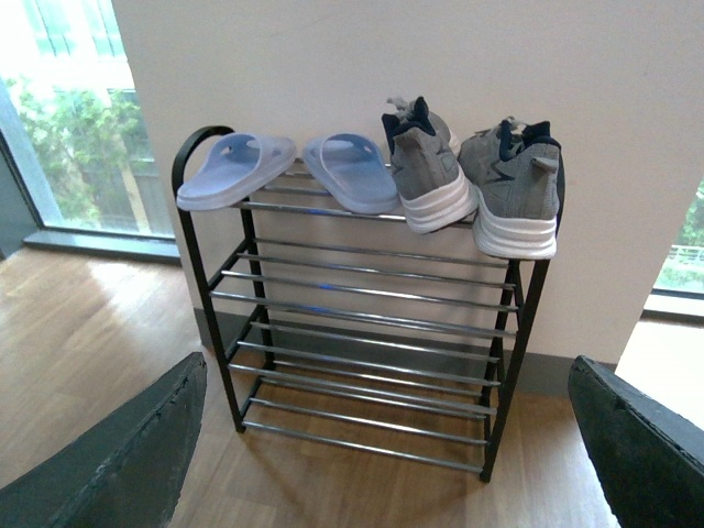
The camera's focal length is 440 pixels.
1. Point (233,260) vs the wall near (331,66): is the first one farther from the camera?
Yes
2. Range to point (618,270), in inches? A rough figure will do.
27 inches
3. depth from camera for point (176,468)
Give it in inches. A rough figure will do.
3 inches
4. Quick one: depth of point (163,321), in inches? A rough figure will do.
46 inches
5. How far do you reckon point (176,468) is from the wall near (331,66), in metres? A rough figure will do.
0.61 metres
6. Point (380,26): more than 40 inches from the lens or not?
No
